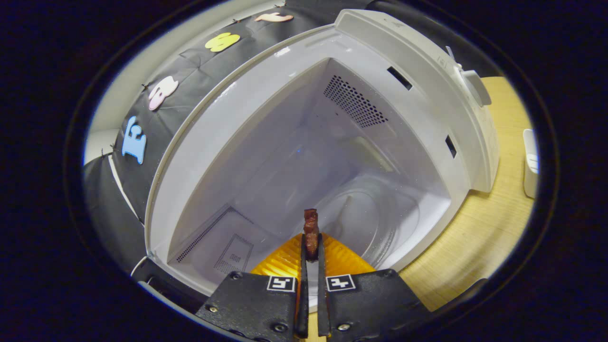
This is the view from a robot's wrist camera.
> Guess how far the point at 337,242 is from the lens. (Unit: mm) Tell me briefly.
Approximately 119 mm.
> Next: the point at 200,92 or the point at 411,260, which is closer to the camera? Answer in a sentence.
The nearer one is the point at 411,260.
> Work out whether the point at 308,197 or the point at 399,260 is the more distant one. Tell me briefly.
Farther: the point at 308,197
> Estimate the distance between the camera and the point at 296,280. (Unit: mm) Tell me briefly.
62 mm.
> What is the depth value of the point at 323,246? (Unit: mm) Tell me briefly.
Roughly 112 mm.
